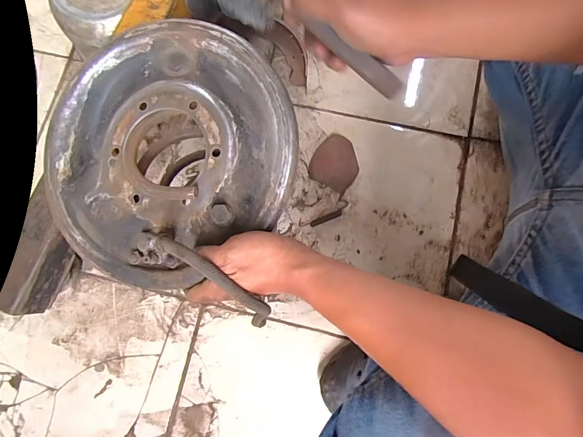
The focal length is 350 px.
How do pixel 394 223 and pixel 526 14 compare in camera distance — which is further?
pixel 394 223

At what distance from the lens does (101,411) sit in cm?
58.4

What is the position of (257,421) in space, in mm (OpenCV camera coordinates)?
(-57, 334, 582)

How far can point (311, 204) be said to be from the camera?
2.129 ft

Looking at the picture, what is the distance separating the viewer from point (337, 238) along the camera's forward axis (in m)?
0.634

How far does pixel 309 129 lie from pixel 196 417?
1.786ft

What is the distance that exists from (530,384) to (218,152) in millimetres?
306

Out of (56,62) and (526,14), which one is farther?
(56,62)

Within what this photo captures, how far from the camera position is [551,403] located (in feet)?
0.617

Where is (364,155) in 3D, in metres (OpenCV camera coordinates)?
(0.136, -0.118, 0.662)

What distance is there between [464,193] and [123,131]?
56.8cm

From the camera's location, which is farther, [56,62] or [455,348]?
[56,62]

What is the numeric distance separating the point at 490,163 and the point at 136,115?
23.50 inches

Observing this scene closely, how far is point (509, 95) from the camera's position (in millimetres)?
368

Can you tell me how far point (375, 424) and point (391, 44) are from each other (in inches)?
10.83

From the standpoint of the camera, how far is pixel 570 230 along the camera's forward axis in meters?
0.297

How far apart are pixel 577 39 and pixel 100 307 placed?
0.715m

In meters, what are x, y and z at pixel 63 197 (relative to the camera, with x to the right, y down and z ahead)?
(-0.240, -0.022, 0.372)

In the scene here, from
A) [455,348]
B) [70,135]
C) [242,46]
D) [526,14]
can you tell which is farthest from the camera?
[70,135]

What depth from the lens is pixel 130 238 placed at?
0.361 m

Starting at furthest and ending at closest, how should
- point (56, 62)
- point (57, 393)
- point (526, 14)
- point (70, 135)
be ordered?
point (56, 62) > point (57, 393) > point (70, 135) > point (526, 14)

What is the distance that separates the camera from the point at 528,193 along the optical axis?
34.7cm

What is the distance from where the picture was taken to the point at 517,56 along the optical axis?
0.909 ft
